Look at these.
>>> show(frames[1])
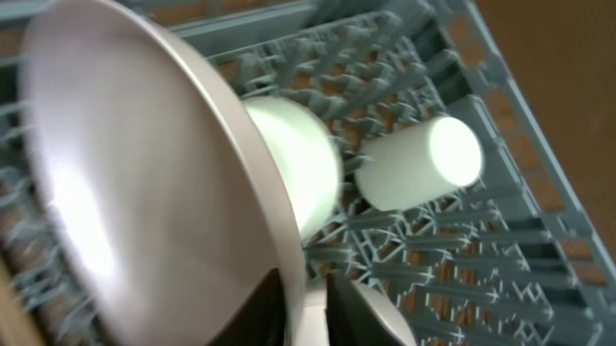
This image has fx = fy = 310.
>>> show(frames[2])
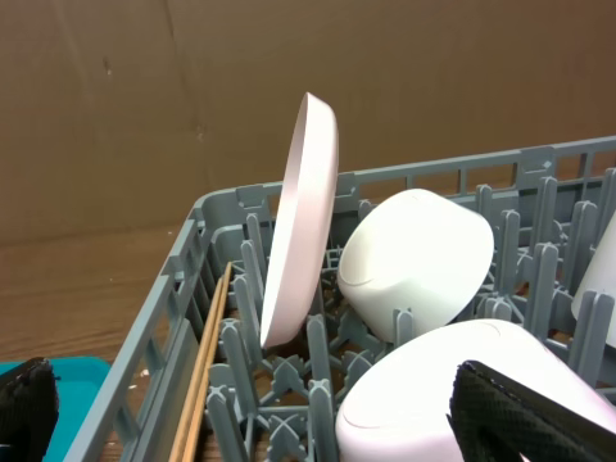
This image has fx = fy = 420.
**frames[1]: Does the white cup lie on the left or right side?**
right

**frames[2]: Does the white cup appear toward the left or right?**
right

